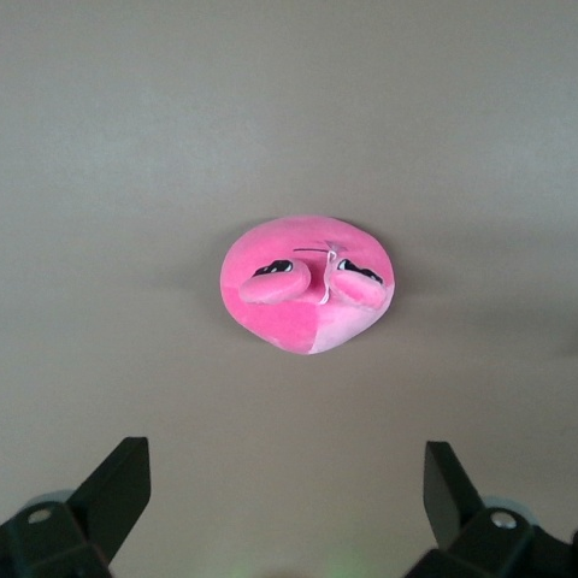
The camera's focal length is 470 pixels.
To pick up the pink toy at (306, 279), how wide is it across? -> 17.7 centimeters
